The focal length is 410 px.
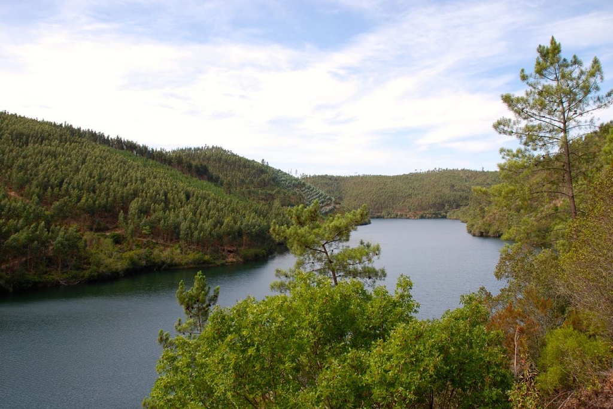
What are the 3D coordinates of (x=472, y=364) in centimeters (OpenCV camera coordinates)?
(353, 341, 880)

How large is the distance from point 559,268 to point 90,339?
30856 millimetres

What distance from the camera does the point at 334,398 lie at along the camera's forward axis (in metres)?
8.41

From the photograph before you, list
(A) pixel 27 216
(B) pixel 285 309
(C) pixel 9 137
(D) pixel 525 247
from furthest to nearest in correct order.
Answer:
(C) pixel 9 137 > (A) pixel 27 216 > (D) pixel 525 247 > (B) pixel 285 309

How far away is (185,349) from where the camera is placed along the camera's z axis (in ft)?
36.0

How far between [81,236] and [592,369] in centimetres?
6103

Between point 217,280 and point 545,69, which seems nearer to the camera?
point 545,69

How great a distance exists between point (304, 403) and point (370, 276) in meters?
11.4

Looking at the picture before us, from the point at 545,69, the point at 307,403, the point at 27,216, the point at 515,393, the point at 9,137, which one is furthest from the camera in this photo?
the point at 9,137

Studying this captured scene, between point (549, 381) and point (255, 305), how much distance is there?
28.9ft

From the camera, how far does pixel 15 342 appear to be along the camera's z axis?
29516 mm

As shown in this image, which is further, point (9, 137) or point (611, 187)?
point (9, 137)

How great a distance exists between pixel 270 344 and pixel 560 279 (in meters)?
11.1

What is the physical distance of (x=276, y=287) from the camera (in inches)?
738

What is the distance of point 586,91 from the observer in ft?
51.0

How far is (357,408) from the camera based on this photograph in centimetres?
864

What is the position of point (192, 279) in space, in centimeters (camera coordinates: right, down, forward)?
(-1482, 972, 5384)

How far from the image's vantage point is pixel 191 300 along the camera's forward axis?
61.3ft

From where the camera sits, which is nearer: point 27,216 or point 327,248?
point 327,248

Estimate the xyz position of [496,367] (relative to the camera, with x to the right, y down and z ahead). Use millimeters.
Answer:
(4185, 3598, 9125)

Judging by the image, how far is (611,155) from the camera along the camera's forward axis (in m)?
11.9

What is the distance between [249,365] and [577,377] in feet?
29.3

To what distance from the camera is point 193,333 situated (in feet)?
62.5
